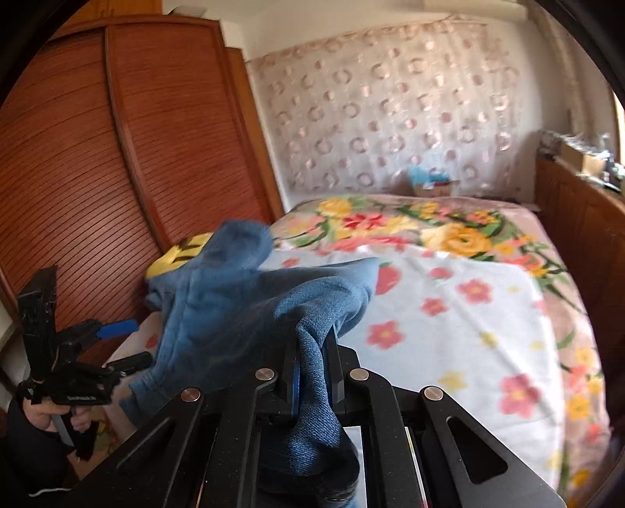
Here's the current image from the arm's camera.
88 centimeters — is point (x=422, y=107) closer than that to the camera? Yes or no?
no
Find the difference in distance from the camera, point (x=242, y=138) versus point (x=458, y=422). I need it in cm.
approx. 114.2 centimeters
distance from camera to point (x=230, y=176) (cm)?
approx. 117.5 centimeters
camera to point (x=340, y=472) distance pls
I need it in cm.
approx. 7.5 centimeters
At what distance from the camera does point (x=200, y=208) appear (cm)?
approx. 102.5 centimeters
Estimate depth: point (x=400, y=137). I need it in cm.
approx. 167.7 centimeters
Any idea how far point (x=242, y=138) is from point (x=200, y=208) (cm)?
approx. 50.0 centimeters
